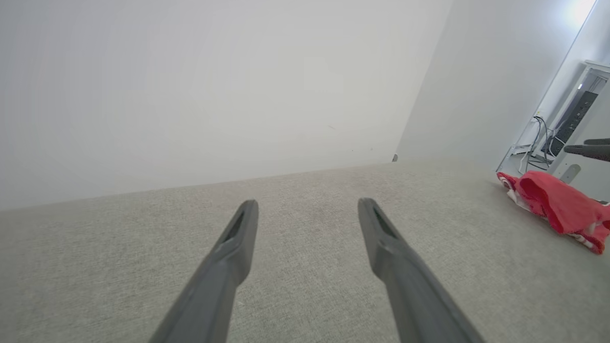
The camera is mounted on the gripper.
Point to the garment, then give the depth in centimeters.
(560, 206), 33.1 centimetres
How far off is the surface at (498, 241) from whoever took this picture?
The distance between the lens and the surface at (498, 241) is 29.1 centimetres.
